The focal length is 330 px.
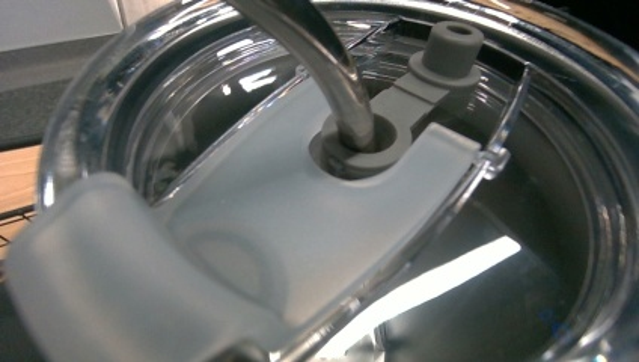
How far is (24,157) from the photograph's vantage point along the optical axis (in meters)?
0.248

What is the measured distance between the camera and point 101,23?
4.307 feet

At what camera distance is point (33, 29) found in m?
1.234

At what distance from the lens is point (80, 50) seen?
4.316 feet

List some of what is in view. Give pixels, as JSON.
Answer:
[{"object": "metal straw", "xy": [332, 68]}, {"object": "clear tumbler lid", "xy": [226, 227]}]

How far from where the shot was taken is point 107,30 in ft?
4.384
